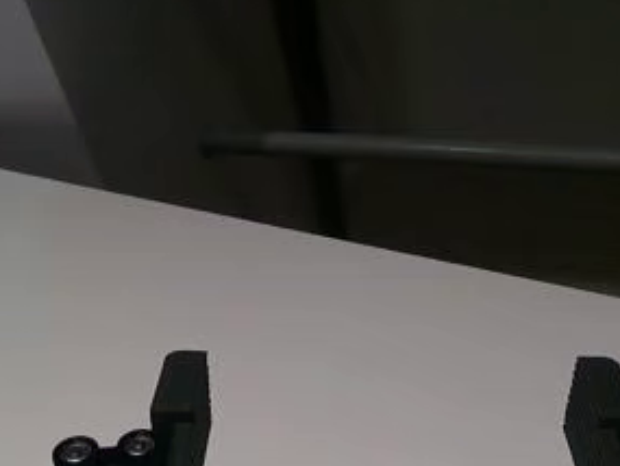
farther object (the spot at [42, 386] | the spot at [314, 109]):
spot at [314, 109]
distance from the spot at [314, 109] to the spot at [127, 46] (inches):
15.1
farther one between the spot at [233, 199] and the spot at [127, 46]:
spot at [233, 199]
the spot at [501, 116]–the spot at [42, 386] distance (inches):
25.6
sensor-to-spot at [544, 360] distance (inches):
17.3
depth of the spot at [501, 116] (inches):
38.4
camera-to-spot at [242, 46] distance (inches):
37.1
